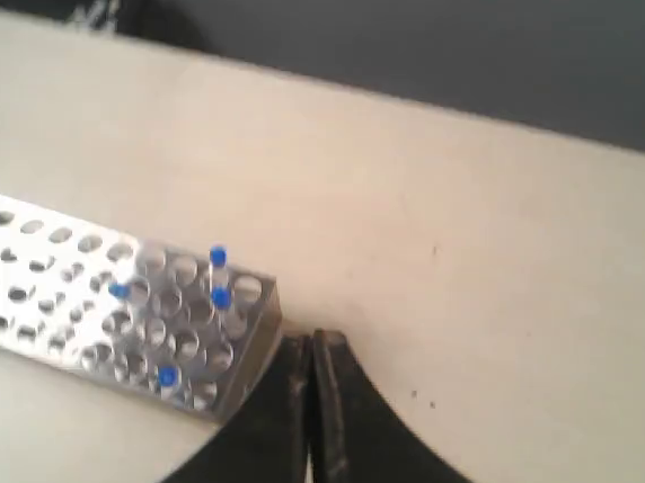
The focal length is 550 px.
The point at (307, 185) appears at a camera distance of 56.5 cm.
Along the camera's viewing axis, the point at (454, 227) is 53.5 cm out.
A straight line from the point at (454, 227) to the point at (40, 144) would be 44.7 cm long.
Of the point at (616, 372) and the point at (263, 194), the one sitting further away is the point at (263, 194).
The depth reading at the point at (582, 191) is 55.2 cm.
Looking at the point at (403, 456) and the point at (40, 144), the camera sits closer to the point at (403, 456).
